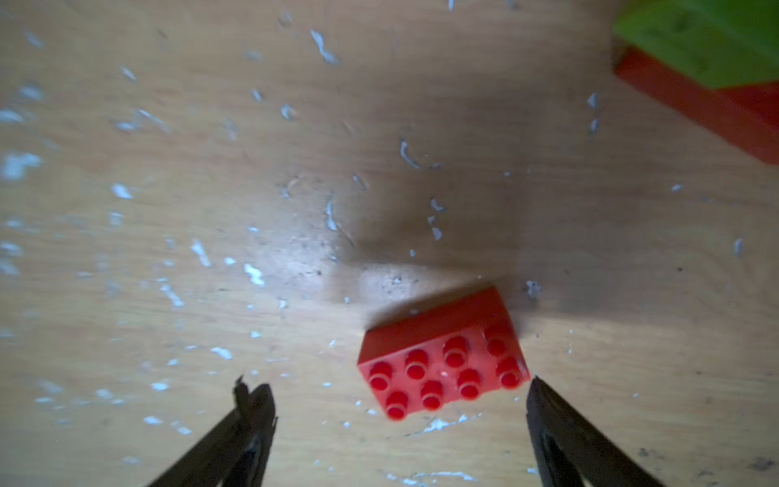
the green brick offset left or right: Right 2.6 inches
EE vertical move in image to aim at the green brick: Up
